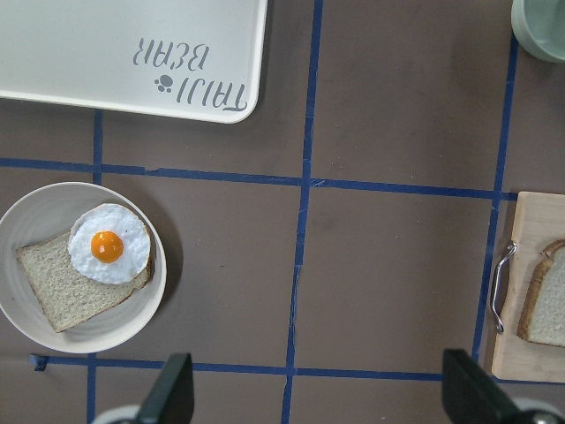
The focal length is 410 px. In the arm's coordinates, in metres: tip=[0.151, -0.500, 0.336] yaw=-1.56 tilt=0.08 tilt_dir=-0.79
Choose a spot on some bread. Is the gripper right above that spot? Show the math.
Bread: at (71, 298)
Where the gripper would land: (281, 248)
Offset right in the image ≈ -0.239 m
Offset up in the image ≈ -0.047 m
Image right, in the arm's axes = (cos(yaw), sin(yaw)) = (cos(-1.56), sin(-1.56)) = (0.011, -1.000)
Image up, in the arm's axes = (-sin(yaw), cos(yaw)) = (1.000, 0.011)
Move = offset right × image right + offset up × image up = -0.239 × (0.011, -1.000) + (-0.047) × (1.000, 0.011) = (-0.050, 0.238) m
New position = tip + move = (0.151, -0.500) + (-0.050, 0.238) = (0.101, -0.262) m
Length of the move = √((-0.050)² + 0.238²) = 0.243 m
Lined up (within 0.02 m)? 0.243 ≥ 0.02, so no
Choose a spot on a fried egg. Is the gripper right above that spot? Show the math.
Fried egg: at (109, 238)
Where the gripper would land: (281, 248)
Offset right in the image ≈ -0.189 m
Offset up in the image ≈ 0.020 m
Image right, in the arm's axes = (cos(yaw), sin(yaw)) = (cos(-1.56), sin(-1.56)) = (0.011, -1.000)
Image up, in the arm's axes = (-sin(yaw), cos(yaw)) = (1.000, 0.011)
Move = offset right × image right + offset up × image up = -0.189 × (0.011, -1.000) + 0.020 × (1.000, 0.011) = (0.018, 0.189) m
New position = tip + move = (0.151, -0.500) + (0.018, 0.189) = (0.169, -0.311) m
Length of the move = √(0.018² + 0.189²) = 0.190 m
Lined up (within 0.02 m)? 0.190 ≥ 0.02, so no
